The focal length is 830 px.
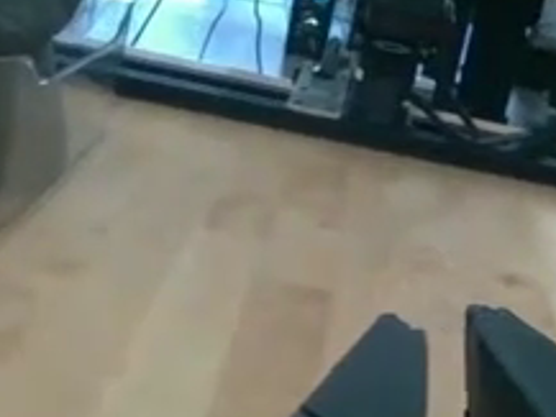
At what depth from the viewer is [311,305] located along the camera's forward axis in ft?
1.565

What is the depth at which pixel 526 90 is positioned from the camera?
115.2cm

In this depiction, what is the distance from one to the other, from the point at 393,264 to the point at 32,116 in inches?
9.53

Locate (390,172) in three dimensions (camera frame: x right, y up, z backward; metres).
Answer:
(0.098, 0.031, -0.703)

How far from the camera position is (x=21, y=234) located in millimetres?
502

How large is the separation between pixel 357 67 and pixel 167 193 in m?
0.254

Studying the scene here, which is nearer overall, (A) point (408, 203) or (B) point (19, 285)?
(B) point (19, 285)

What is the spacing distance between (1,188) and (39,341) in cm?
14.8

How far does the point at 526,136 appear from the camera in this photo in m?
0.742

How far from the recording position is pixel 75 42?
541 mm

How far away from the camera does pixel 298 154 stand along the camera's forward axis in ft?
2.316

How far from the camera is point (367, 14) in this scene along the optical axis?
0.718 meters

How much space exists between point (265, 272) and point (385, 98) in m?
0.313

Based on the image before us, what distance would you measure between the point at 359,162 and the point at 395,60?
0.358 feet

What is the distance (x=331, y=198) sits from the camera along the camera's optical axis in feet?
2.059

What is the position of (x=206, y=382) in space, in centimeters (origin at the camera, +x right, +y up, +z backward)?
(-3.2, -8.2, -39.8)

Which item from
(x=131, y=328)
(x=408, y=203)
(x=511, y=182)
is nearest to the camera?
(x=131, y=328)

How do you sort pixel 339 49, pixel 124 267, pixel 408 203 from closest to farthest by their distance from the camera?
pixel 124 267, pixel 408 203, pixel 339 49

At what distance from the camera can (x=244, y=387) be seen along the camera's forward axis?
40.0 centimetres

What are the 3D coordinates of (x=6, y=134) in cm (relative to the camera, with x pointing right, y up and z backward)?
(-15.4, 4.3, -49.2)

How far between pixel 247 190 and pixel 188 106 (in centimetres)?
18.3

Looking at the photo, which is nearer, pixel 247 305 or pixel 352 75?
pixel 247 305
